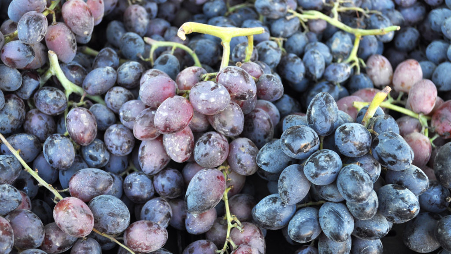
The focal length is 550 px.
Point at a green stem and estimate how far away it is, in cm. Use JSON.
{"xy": [341, 24], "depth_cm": 34.3}
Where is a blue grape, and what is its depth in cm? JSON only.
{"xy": [273, 212], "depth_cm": 25.8}
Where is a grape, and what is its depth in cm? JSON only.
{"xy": [90, 184], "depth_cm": 25.6}
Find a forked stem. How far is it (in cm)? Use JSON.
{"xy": [221, 35], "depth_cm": 28.0}
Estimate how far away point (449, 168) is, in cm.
26.7
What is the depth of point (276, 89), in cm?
28.2
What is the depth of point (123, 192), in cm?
28.2
